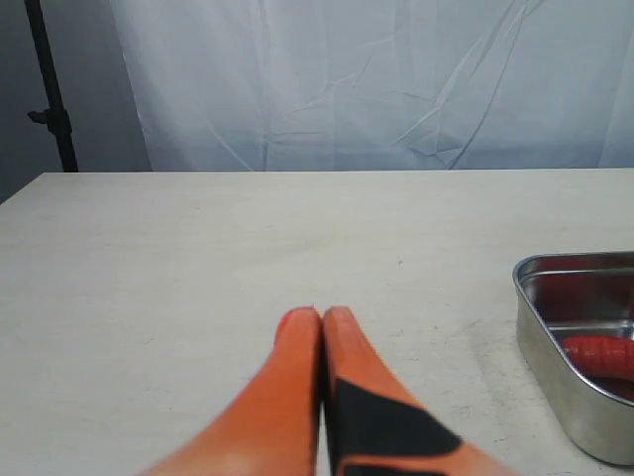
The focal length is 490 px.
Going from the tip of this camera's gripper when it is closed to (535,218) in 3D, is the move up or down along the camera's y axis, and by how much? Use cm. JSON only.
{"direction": "up", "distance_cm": 2.9}

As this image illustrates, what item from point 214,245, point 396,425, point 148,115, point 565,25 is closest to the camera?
point 396,425

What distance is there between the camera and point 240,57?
70.4cm

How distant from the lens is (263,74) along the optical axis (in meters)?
0.71

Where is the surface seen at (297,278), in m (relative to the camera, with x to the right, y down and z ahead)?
(-0.018, 0.061, 0.475)

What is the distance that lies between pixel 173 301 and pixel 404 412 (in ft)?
1.33

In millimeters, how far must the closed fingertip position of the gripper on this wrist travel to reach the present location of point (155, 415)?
269

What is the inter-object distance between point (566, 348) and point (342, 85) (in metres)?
0.47

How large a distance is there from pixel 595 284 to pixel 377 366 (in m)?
0.37

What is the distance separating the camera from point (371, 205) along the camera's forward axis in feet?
1.99

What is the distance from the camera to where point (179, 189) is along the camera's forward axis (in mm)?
662

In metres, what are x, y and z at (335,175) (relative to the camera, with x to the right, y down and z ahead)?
(0.028, -0.058, 0.692)

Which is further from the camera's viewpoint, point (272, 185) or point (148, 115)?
point (148, 115)

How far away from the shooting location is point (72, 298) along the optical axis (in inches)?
17.97

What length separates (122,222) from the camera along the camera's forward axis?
1.918ft

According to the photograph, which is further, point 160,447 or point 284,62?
point 284,62

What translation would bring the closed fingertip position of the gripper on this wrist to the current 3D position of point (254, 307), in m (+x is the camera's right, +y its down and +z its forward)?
(-0.057, 0.051, 0.318)

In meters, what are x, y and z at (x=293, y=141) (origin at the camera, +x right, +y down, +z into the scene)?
(-0.034, -0.116, 0.758)

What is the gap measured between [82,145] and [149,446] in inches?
24.45

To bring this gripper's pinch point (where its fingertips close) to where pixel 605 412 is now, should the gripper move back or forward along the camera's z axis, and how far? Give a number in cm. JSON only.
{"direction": "forward", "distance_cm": 16.0}

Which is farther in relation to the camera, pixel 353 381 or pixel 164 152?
pixel 164 152

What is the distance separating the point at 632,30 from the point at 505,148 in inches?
8.45

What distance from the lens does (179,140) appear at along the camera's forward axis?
0.78 metres

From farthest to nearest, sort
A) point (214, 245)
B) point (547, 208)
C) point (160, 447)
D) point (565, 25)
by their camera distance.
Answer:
point (565, 25) → point (547, 208) → point (214, 245) → point (160, 447)

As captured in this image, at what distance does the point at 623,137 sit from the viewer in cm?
72.0

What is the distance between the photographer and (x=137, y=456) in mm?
313

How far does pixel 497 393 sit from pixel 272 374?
12.28 inches
